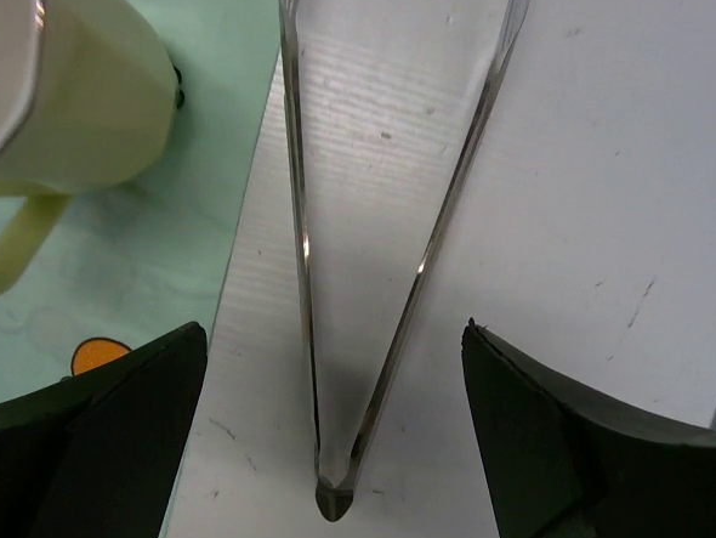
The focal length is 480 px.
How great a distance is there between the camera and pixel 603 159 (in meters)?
0.216

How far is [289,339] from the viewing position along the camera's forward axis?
22.8 centimetres

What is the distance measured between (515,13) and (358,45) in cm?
6.9

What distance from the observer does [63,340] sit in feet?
0.749

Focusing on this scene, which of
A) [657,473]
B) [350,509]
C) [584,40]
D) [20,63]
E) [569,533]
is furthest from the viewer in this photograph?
[350,509]

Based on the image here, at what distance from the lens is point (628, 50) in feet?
0.688

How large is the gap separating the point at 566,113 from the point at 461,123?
47mm

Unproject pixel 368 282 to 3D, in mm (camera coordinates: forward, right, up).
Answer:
(223, 5, -6)

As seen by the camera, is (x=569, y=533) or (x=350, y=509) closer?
(x=569, y=533)

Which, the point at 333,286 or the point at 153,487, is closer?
the point at 153,487

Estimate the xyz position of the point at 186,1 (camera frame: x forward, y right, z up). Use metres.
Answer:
(0.207, -0.075, 0.116)

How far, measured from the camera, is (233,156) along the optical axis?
21.6 cm

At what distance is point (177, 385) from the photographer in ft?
0.411

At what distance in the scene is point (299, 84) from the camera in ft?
0.694

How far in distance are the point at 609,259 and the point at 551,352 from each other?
0.168ft

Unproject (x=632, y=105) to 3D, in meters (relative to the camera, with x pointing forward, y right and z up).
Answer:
(0.213, 0.122, 0.073)

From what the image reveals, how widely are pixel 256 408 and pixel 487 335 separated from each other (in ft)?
0.463

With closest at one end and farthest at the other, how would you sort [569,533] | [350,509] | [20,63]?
[569,533]
[20,63]
[350,509]

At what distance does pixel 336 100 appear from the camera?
213 millimetres

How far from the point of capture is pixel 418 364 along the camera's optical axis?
229 millimetres

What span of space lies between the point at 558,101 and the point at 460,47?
0.163 ft
